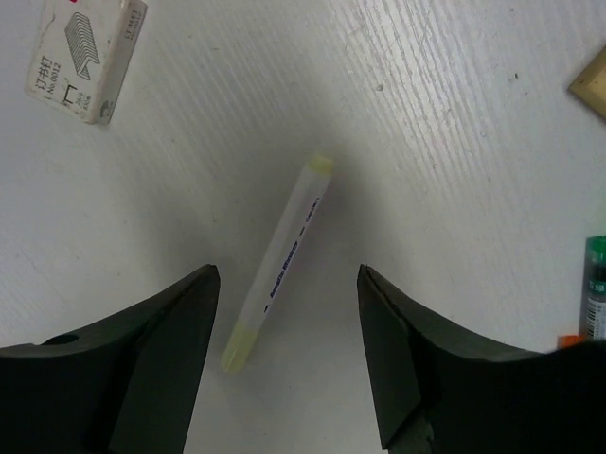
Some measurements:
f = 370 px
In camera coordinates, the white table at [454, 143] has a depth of 15.8cm.
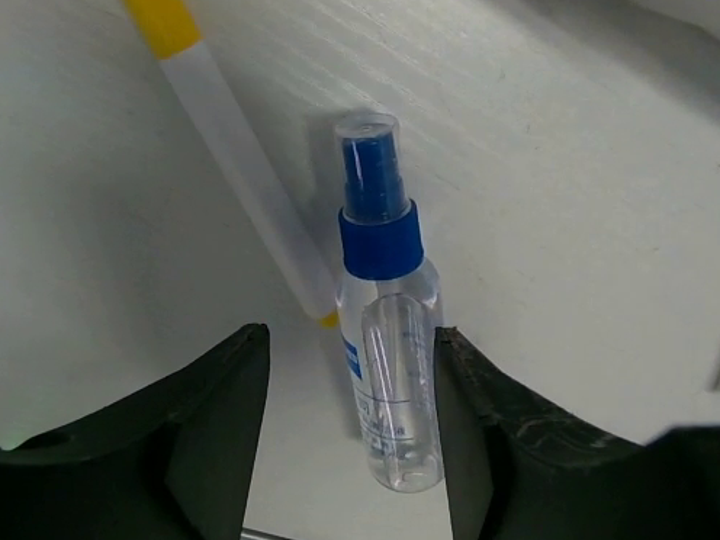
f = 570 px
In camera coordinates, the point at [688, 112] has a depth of 16.8cm.
